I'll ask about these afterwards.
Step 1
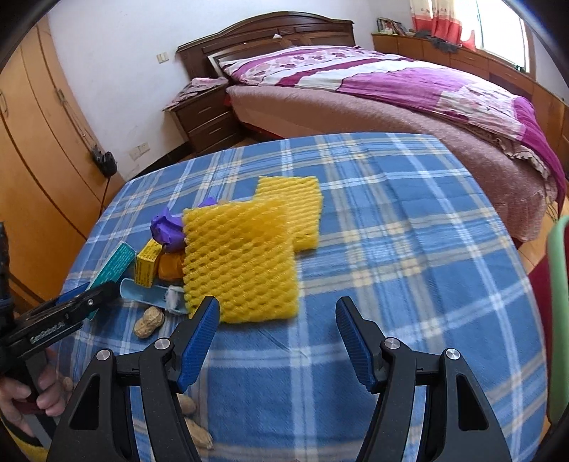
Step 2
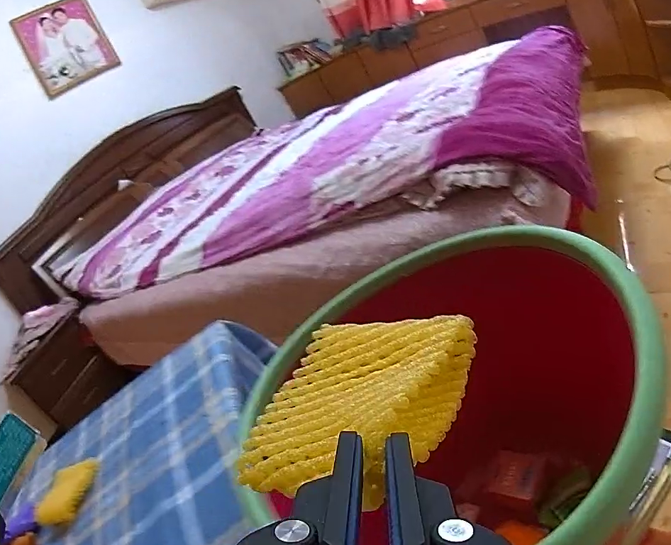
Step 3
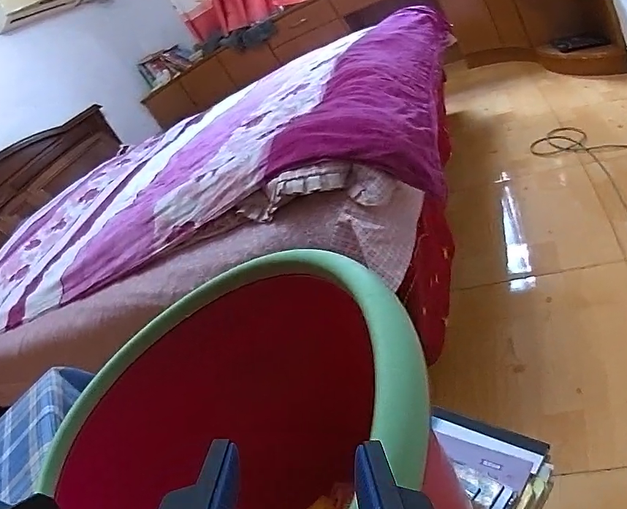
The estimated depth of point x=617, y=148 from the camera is 120 cm.
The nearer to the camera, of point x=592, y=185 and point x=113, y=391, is point x=113, y=391.
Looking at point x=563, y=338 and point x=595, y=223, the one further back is point x=595, y=223.
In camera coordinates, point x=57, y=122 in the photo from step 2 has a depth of 202 cm.
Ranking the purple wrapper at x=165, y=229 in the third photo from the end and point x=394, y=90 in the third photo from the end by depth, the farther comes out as point x=394, y=90 in the third photo from the end.
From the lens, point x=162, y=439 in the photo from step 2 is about 35 cm away.
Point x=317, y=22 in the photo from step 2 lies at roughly 328 cm from the camera.
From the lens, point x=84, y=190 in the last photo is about 214 cm away.
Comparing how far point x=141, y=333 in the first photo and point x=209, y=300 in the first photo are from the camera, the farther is point x=141, y=333 in the first photo.
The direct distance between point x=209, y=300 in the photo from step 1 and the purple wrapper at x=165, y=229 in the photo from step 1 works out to 7 cm.
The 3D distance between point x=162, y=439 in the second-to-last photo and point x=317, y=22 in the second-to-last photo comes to 370 cm.
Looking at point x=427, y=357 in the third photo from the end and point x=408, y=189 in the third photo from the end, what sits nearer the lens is point x=427, y=357 in the third photo from the end.
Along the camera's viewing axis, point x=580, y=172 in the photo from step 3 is 119 cm out.
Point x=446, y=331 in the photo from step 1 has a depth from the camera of 10 cm.
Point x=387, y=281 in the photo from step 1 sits 13 cm from the camera.
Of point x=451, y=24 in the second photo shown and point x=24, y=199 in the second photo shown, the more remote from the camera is point x=451, y=24 in the second photo shown.
